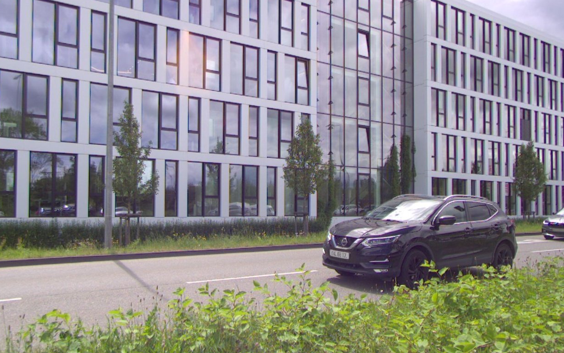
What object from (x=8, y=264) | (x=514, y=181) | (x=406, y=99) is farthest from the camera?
(x=406, y=99)

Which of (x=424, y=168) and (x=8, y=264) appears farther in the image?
(x=424, y=168)

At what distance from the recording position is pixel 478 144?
42954 millimetres

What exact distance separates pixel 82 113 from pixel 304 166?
11.5 meters

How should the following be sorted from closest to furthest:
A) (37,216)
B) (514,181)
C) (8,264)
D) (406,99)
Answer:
(8,264) → (37,216) → (514,181) → (406,99)

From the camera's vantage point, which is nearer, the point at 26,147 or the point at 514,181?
the point at 26,147

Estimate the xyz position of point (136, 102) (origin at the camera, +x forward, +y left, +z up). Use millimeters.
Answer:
(23259, 7658, 3706)

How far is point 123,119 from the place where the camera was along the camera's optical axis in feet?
60.3

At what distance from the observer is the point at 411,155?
127 feet

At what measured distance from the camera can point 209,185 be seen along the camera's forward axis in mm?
31389

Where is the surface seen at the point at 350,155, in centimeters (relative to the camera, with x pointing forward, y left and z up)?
(3937, -570, 170)

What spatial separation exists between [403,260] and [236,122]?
2026cm

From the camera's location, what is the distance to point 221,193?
2614 centimetres

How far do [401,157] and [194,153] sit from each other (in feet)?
63.3

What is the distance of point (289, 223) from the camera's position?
2763 centimetres

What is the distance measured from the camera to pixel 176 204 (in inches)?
962

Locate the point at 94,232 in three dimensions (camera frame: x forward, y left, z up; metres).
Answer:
(20.63, 8.91, -2.52)

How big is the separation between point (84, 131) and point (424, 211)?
56.4ft

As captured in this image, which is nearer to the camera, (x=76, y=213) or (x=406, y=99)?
(x=76, y=213)

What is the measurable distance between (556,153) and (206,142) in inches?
1646

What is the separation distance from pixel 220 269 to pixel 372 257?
2964 millimetres

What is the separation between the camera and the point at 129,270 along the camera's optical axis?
28.3ft

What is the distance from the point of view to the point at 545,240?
55.0 feet
